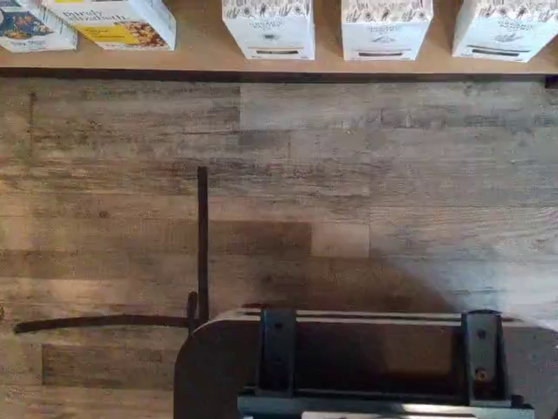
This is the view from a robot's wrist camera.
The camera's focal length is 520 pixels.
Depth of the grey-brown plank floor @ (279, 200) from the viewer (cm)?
~98.6 centimeters

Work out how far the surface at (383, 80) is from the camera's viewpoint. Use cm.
~96.2 centimeters

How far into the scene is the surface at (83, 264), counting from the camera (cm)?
~103.1 centimeters

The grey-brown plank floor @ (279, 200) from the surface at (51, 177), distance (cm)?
~45.5 centimeters

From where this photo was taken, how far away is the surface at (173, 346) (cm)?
~100.6 centimeters

